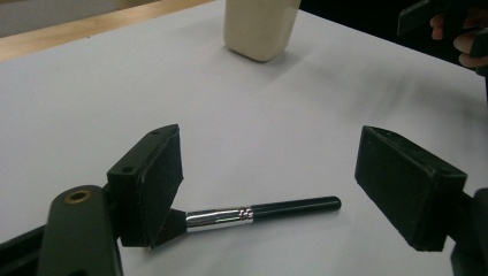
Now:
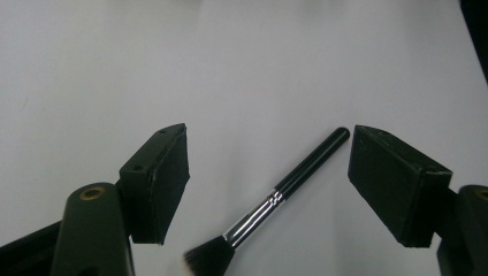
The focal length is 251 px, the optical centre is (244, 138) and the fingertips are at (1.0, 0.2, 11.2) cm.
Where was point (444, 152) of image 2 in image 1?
out of view
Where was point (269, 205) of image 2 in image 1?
[237, 214]
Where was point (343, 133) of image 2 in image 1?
[334, 202]
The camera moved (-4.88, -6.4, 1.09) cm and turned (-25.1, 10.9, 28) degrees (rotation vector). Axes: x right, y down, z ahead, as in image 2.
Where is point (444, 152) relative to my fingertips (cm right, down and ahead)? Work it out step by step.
Match in image 1: out of view, so can't triangulate
Depth: about 19.8 cm
Right of the camera: about 16.0 cm
Down from the camera: about 1.1 cm
From the fingertips = (right, down, depth) - fingertips = (16.0, 1.1, 19.8) - (1.0, 0.2, 11.2) = (15.0, 0.9, 8.6) cm
If I closed now, would that point be between the fingertips? no
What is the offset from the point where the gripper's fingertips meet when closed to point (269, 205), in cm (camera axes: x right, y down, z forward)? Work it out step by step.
Match in image 1: (237, 214)
Lens distortion: small
Without the rotation = (237, 214) rotated by (25.1, -10.9, -28) degrees = (200, 112)
Disparity in y = 112 - 205 = -93 px
Pixels from centre = 112 - 138 = -26 px
Depth = (focal length * move down - pixels from centre * move ahead) / disparity = (251 * (-6.4) - (-26) * 1.09) / (-93) = (-1606.4 - (-28.34)) / (-93) = -1578.06 / (-93) = 17.0 cm
Right of the camera = (x - centre x) * depth / focal length = (269 - 244) * 17.0 / 251 = 1.7 cm
Down from the camera = (y - centre y) * depth / focal length = (205 - 138) * 17.0 / 251 = 4.5 cm
From the fingertips = (right, down, depth) - fingertips = (1.7, 4.5, 17.0) - (1.0, 0.2, 11.2) = (0.7, 4.3, 5.8) cm
If I closed now, would that point be between the fingertips? no
